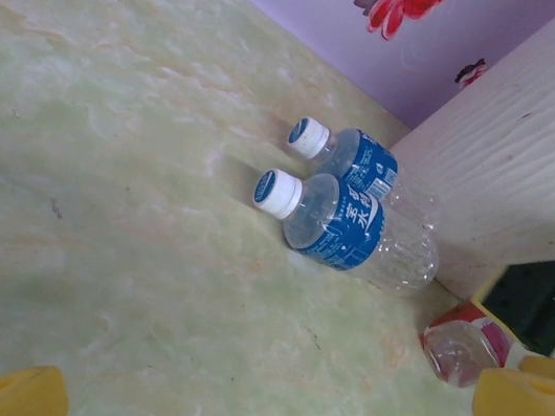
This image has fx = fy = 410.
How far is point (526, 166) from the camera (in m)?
0.346
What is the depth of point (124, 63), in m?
0.296
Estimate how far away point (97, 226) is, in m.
0.229
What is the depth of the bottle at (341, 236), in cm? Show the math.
True size ≈ 5.7 cm
Opposite edges: (328, 264), (363, 193)
Size in pixels = √((363 − 328)² + (264 − 193)²) = 79 px
Distance = focal length × true size / size in pixels = 410 × 5.7 / 79 = 29.6 cm
